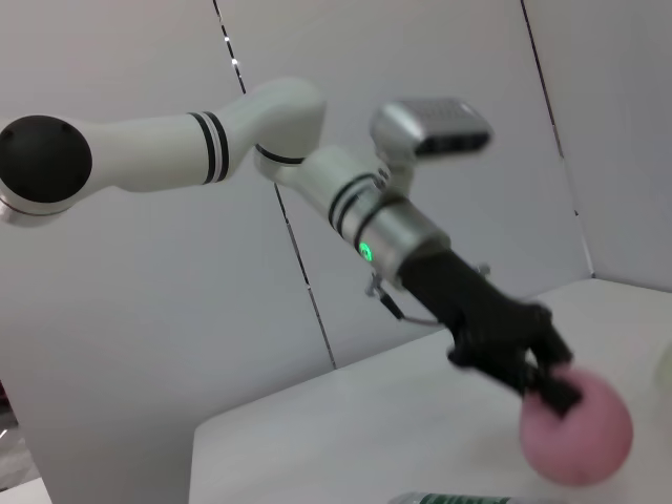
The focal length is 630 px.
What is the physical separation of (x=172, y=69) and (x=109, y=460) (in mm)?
522

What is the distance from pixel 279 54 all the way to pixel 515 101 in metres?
0.328

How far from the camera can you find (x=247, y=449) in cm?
70.5

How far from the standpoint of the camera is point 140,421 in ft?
2.823

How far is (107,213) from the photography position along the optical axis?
81.8cm

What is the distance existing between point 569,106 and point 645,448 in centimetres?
50.5

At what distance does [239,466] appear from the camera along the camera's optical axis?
0.667 meters

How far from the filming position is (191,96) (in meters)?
0.813

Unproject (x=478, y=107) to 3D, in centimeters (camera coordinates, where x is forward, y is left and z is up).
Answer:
(87.7, -18.5, 20.0)

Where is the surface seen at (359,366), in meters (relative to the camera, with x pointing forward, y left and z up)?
(0.864, -0.022, -0.155)

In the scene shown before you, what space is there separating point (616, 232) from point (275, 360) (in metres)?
0.487

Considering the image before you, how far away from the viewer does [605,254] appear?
88.6 cm

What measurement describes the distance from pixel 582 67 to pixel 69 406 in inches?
30.90

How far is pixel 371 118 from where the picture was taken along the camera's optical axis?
0.856m

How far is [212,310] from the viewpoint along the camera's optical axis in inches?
33.77

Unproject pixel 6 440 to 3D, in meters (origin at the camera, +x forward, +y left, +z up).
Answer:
(3.541, 1.856, -1.034)

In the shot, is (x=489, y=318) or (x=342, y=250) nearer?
(x=489, y=318)

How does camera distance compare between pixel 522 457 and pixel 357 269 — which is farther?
pixel 357 269

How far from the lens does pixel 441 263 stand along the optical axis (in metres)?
0.487

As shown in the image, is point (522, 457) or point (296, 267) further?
point (296, 267)

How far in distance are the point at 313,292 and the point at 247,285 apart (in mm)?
91
